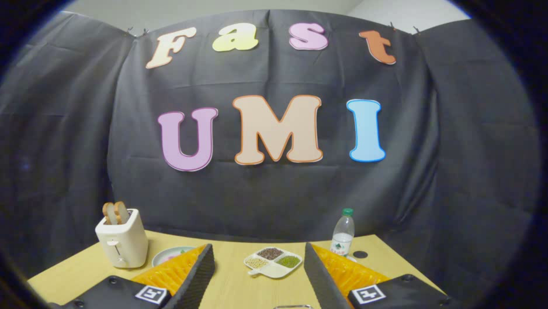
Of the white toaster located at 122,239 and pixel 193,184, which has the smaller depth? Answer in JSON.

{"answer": "white toaster located at 122,239"}

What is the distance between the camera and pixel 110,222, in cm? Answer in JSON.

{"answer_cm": 40.7}

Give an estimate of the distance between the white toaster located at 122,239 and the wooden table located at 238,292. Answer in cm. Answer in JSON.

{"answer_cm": 38.4}

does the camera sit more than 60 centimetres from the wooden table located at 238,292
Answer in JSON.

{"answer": false}

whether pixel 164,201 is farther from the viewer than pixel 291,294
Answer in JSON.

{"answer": true}

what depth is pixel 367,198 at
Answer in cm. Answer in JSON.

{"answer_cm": 76.4}

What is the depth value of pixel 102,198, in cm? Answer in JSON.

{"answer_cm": 69.9}

